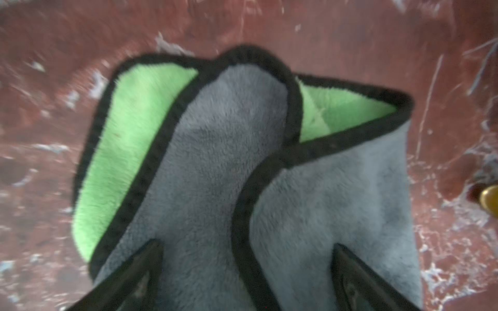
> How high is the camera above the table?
The camera is at 108 millimeters.
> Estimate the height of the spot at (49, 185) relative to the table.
It's 0 millimeters up.
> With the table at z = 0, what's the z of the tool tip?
The tips are 15 millimeters up.
